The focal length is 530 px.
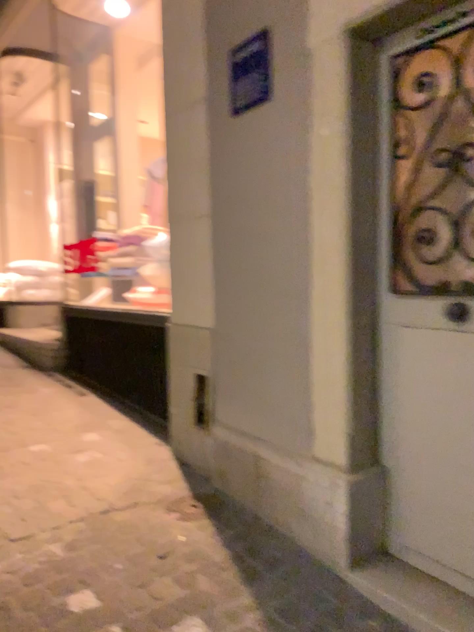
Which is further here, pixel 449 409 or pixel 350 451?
pixel 350 451

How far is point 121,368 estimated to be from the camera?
3699mm

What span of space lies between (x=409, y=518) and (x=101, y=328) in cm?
268

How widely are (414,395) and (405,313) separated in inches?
10.7

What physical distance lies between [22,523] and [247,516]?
0.90 metres

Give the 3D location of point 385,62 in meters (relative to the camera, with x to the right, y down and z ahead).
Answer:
(0.48, -0.80, 1.71)

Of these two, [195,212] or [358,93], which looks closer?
[358,93]

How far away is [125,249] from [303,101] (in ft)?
6.62

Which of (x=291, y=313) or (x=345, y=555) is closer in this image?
(x=345, y=555)

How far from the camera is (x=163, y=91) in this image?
2.57m

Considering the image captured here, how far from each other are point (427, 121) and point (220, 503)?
68.0 inches

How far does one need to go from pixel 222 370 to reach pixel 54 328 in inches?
89.4

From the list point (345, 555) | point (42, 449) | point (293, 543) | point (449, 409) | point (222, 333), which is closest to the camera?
point (449, 409)

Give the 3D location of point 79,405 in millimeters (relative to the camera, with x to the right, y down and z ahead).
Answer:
(-1025, 626, 3455)

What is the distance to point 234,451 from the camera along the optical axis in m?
2.30

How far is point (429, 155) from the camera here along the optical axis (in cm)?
164

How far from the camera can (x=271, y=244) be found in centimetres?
212

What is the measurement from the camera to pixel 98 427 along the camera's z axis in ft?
10.2

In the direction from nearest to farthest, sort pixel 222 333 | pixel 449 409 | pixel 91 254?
pixel 449 409
pixel 222 333
pixel 91 254

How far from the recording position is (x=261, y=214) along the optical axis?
217cm

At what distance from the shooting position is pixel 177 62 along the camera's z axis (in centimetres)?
246

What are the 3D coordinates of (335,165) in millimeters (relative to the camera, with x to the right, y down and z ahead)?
(346, -498, 1835)

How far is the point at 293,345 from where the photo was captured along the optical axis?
2047 mm
